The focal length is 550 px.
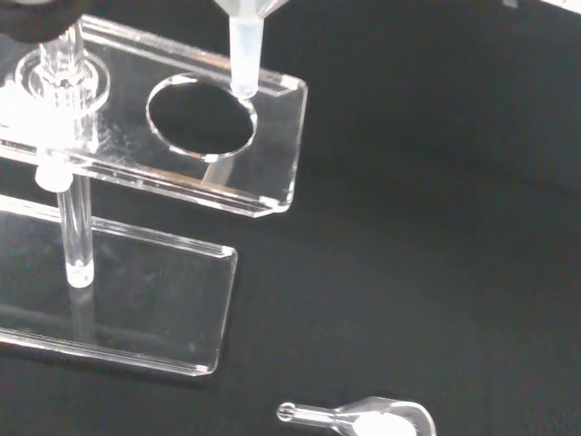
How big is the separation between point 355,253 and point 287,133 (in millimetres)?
224

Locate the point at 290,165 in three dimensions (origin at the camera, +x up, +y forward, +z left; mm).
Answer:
(23, 235, 1)

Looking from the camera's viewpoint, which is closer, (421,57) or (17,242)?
(17,242)

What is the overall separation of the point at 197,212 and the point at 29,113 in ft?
0.72

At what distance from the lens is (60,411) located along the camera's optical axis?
0.33 m

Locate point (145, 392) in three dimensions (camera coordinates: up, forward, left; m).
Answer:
(-0.109, 0.351, 0.092)

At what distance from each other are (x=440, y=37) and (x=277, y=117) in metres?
0.46

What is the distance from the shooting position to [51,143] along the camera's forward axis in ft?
0.70

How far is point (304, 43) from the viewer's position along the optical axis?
22.55 inches

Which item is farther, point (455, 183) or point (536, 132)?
point (536, 132)

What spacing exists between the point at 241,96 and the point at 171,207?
19.7 centimetres

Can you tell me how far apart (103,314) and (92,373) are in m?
0.04

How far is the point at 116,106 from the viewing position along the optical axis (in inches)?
8.98

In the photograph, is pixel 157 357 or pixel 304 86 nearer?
pixel 304 86

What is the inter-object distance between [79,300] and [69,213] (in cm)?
9.2

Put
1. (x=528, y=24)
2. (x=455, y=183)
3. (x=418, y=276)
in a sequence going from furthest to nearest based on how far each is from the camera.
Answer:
(x=528, y=24) > (x=455, y=183) > (x=418, y=276)

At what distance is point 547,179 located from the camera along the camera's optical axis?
0.56m

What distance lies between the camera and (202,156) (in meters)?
0.23

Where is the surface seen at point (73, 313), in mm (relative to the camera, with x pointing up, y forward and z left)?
(-62, 364, 142)

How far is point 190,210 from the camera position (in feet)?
1.41

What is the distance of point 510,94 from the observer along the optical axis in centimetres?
62.0

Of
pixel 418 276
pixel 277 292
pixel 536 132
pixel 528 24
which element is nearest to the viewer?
pixel 277 292

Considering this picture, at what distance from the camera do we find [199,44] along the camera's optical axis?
531 millimetres
